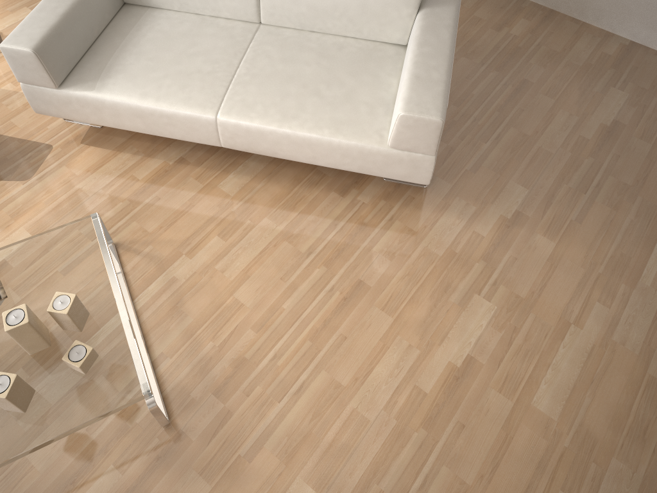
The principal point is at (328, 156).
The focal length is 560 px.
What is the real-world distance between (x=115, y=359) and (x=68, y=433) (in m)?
0.23

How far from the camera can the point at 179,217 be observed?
2.39 m

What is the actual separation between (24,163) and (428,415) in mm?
2037

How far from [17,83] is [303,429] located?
7.40 ft

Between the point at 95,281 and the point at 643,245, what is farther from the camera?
the point at 643,245

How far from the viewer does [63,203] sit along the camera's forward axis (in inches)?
95.6

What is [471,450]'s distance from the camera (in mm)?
1819

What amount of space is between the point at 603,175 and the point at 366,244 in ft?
3.80

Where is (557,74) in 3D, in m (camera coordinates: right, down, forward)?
(1.22, -0.44, 3.01)

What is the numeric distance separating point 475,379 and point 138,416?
1.16 m

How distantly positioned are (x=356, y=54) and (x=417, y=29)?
0.98 feet

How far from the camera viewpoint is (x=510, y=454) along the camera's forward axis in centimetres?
181

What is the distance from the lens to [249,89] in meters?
2.33

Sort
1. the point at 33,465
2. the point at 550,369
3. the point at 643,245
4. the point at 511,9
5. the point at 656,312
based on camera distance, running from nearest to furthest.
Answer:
the point at 33,465, the point at 550,369, the point at 656,312, the point at 643,245, the point at 511,9

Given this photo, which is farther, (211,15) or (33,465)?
(211,15)

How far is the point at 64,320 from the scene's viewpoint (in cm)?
174

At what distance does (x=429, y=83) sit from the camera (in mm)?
2094

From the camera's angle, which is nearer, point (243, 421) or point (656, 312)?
point (243, 421)

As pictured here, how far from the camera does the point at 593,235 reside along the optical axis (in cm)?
236

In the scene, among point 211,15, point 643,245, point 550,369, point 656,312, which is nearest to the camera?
point 550,369

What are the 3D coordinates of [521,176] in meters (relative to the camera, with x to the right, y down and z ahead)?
(0.88, 0.09, 2.56)

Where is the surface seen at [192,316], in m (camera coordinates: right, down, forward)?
(-0.51, 0.60, 2.10)

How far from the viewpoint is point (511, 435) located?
185 cm
